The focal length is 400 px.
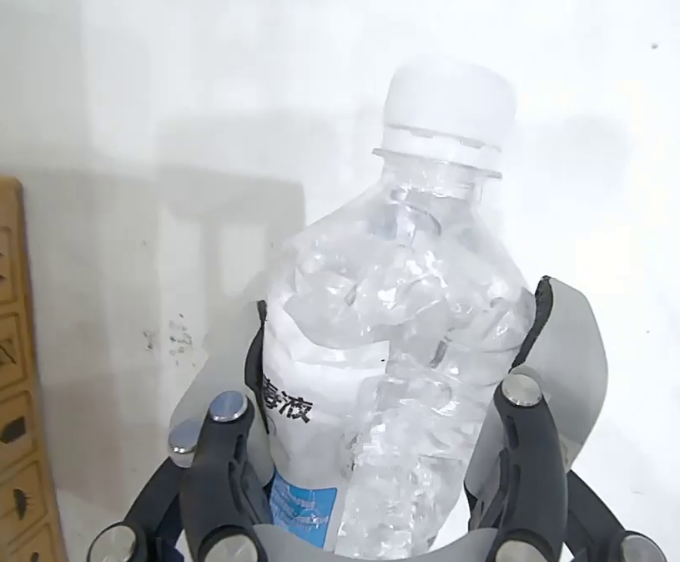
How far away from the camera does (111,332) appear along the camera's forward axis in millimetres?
188

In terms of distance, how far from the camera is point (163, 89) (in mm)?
161

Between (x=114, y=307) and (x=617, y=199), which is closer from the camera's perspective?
(x=617, y=199)

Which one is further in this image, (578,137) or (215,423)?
(578,137)

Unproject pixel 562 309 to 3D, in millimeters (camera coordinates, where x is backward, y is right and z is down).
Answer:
(-85, 49, 6)

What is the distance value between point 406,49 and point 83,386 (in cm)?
20.1

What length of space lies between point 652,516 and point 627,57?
0.179 meters

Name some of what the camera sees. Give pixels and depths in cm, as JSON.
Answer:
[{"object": "crumpled bottle", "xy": [417, 241], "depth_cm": 7.5}]

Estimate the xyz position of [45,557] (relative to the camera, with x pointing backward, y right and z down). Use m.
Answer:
(-0.209, -0.153, 0.142)

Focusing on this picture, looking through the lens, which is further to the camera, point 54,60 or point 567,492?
point 54,60

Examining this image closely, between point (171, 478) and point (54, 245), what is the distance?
15.2 cm

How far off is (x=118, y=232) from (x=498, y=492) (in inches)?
6.83

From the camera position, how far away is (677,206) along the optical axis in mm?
123

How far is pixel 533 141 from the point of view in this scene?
0.434 ft

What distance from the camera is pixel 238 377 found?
0.089 metres

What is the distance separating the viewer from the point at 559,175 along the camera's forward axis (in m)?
0.132

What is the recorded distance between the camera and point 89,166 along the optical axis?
175 millimetres

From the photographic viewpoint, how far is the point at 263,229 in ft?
0.530
